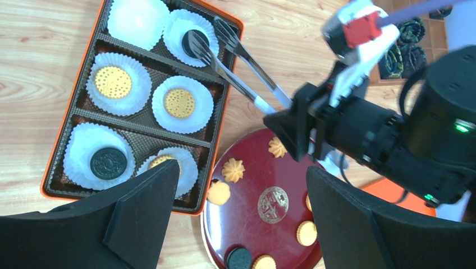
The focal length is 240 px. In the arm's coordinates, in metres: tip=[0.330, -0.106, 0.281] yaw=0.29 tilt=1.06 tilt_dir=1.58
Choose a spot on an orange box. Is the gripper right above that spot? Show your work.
Orange box: at (147, 137)
Spot straight below the gripper: (169, 166)
Error right in the image ~ -0.036 m
Error up in the image ~ 0.043 m
Image right, in the arm's axes = (cos(yaw), sin(yaw)) = (cos(0.29), sin(0.29)) = (0.958, 0.286)
Image up, in the arm's axes = (-sin(yaw), cos(yaw)) = (-0.286, 0.958)
Move = error right * image right + error up * image up = -0.036 * (0.958, 0.286) + 0.043 * (-0.286, 0.958) = (-0.047, 0.031) m
New position = tip + move = (0.330, -0.106) + (-0.047, 0.031) = (0.283, -0.075) m
Length of the move = sqrt((-0.047)**2 + 0.031**2) = 0.056 m
Lined up (within 0.02 m)? 0.056 >= 0.02, so no
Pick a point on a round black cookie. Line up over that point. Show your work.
Round black cookie: at (108, 162)
Spot straight below the gripper: (169, 166)
Error right in the image ~ -0.086 m
Error up in the image ~ 0.004 m
Image right, in the arm's axes = (cos(yaw), sin(yaw)) = (cos(0.29), sin(0.29)) = (0.958, 0.286)
Image up, in the arm's axes = (-sin(yaw), cos(yaw)) = (-0.286, 0.958)
Move = error right * image right + error up * image up = -0.086 * (0.958, 0.286) + 0.004 * (-0.286, 0.958) = (-0.084, -0.021) m
New position = tip + move = (0.330, -0.106) + (-0.084, -0.021) = (0.246, -0.127) m
Length of the move = sqrt((-0.084)**2 + (-0.021)**2) = 0.087 m
Lined up to begin with (within 0.02 m)? 0.087 >= 0.02, so no
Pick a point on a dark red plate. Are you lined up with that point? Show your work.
Dark red plate: at (255, 222)
Spot straight below the gripper: (169, 166)
Error right in the image ~ 0.159 m
Error up in the image ~ -0.101 m
Image right, in the arm's axes = (cos(yaw), sin(yaw)) = (cos(0.29), sin(0.29)) = (0.958, 0.286)
Image up, in the arm's axes = (-sin(yaw), cos(yaw)) = (-0.286, 0.958)
Move = error right * image right + error up * image up = 0.159 * (0.958, 0.286) + (-0.101) * (-0.286, 0.958) = (0.181, -0.051) m
New position = tip + move = (0.330, -0.106) + (0.181, -0.051) = (0.511, -0.157) m
Length of the move = sqrt(0.181**2 + (-0.051)**2) = 0.188 m
Lined up (within 0.02 m)? 0.188 >= 0.02, so no
